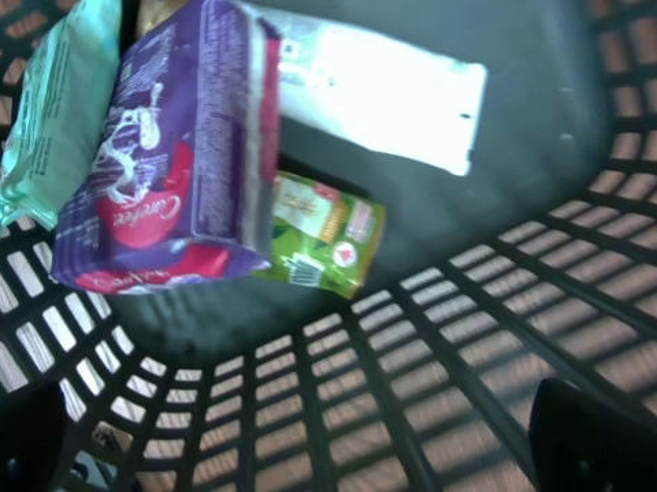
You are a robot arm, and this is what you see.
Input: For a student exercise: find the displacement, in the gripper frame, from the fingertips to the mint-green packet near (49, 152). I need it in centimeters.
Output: left 10.5cm, then up 2.4cm, then forward 12.2cm
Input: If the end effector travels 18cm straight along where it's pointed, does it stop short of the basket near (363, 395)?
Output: no
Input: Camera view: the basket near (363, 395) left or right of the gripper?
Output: right
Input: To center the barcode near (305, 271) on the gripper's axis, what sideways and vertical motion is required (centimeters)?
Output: right 1.0cm, then down 6.2cm
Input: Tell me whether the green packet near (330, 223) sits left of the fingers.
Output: no
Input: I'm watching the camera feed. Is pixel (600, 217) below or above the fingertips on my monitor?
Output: above
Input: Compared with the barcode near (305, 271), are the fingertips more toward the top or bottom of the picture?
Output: bottom
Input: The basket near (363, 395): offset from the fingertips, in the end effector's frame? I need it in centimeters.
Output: right 3.8cm, then down 9.6cm, then forward 10.0cm
